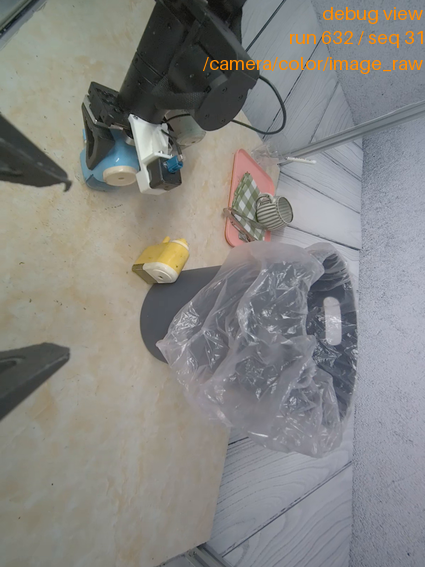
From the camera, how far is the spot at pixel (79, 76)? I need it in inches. I'd estimate 13.6 inches.
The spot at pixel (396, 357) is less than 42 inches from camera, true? yes
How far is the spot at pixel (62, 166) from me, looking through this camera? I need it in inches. 13.1 inches or so.
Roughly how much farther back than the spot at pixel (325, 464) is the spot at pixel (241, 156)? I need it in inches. Roughly 5.3 inches farther from the camera.
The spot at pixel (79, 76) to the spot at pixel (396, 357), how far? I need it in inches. Looks like 29.6 inches.
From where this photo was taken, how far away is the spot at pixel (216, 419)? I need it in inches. I'd estimate 10.9 inches.
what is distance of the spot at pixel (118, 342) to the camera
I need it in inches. It's 15.8 inches away.
